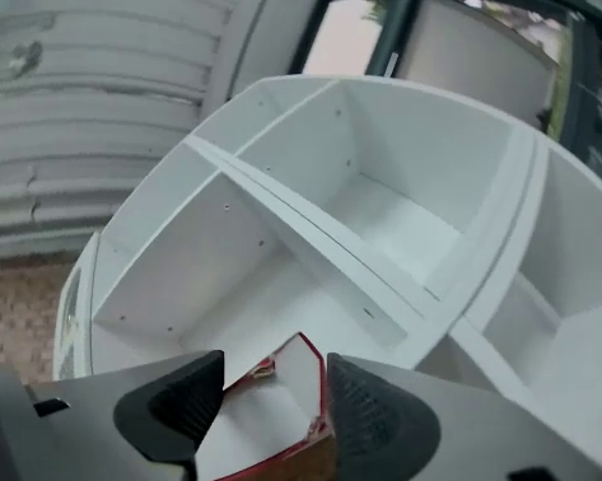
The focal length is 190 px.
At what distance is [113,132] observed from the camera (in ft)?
3.067

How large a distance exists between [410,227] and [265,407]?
0.504 metres

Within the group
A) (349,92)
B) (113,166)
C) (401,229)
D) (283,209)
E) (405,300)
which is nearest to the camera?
(405,300)

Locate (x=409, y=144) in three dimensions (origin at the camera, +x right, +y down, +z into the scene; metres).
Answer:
(0.217, -0.191, 0.349)

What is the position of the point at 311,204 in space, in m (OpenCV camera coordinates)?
(0.010, -0.036, 0.192)

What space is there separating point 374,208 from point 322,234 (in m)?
0.360

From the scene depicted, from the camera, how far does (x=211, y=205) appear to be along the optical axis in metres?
0.312

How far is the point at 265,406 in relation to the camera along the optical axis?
306 millimetres

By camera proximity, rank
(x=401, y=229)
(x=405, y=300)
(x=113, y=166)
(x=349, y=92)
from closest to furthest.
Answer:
(x=405, y=300) < (x=349, y=92) < (x=401, y=229) < (x=113, y=166)

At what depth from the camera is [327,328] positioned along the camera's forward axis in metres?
0.366

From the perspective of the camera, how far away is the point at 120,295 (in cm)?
26.4

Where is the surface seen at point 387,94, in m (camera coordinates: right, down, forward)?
(0.162, -0.262, 0.300)

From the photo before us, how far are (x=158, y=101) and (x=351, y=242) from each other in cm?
181.0

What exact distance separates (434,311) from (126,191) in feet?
4.753

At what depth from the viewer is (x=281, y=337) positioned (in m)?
0.382

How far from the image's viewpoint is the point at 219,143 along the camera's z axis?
1.764ft

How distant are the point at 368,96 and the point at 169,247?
473 millimetres

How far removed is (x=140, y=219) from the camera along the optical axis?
1.611 feet

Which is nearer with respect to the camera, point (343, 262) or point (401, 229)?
point (343, 262)

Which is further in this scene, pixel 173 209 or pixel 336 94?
pixel 173 209

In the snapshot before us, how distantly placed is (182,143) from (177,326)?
53.2 centimetres

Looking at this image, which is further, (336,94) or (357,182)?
(357,182)

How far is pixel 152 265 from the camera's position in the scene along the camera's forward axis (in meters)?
0.287
